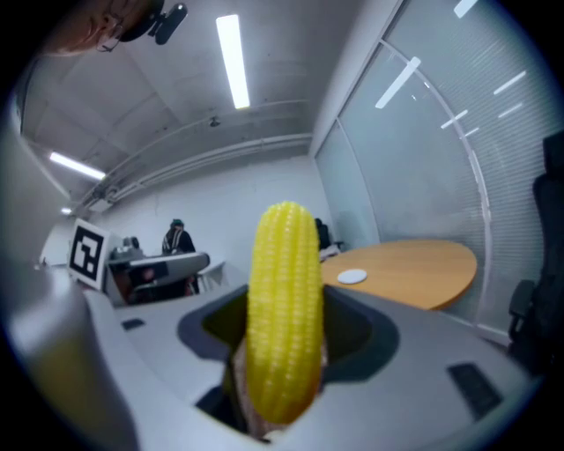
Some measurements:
The spot at <349, 175> and the spot at <235, 272>: how much farther off is the second one? [centimetres] Don't use digits.
Answer:
eighty-three centimetres
